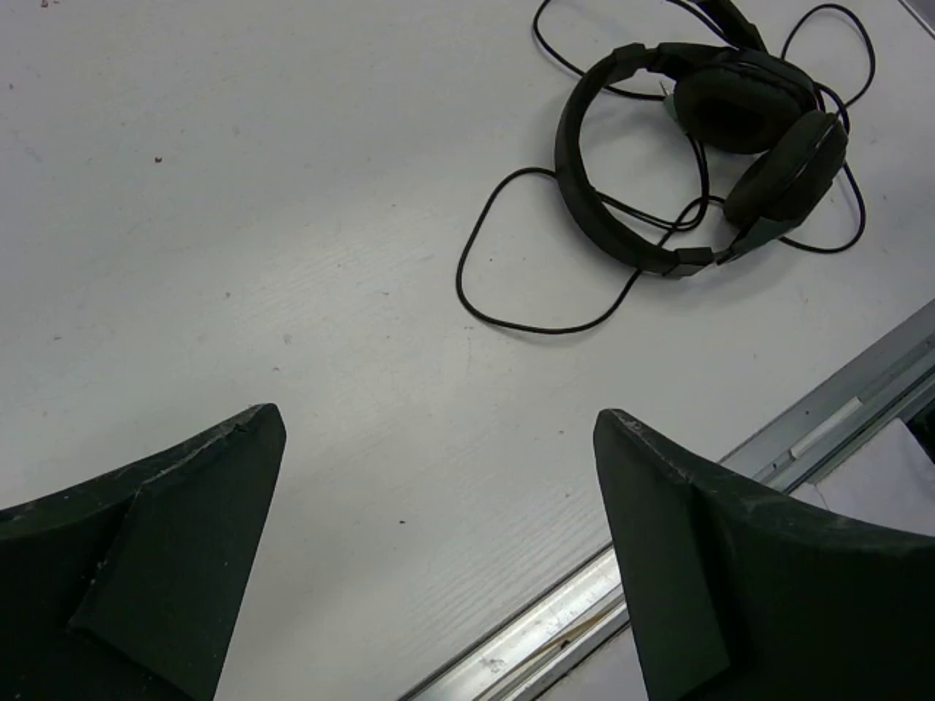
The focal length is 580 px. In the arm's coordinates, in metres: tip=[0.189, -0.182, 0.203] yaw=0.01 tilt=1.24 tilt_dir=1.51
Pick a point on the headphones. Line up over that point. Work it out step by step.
Headphones: at (741, 98)
Going straight down, the gripper lands at: (383, 498)
Offset right in the image ≈ 0.219 m
Offset up in the image ≈ 0.257 m
Image right, in the arm's axes = (cos(yaw), sin(yaw)) = (cos(0.01), sin(0.01)) = (1.000, 0.010)
Image up, in the arm's axes = (-sin(yaw), cos(yaw)) = (-0.010, 1.000)
Move = offset right × image right + offset up × image up = 0.219 × (1.000, 0.010) + 0.257 × (-0.010, 1.000) = (0.216, 0.259) m
New position = tip + move = (0.189, -0.182) + (0.216, 0.259) = (0.405, 0.077) m
Length of the move = √(0.216² + 0.259²) = 0.337 m
Already lined up (within 0.02 m)? 0.337 ≥ 0.02, so no
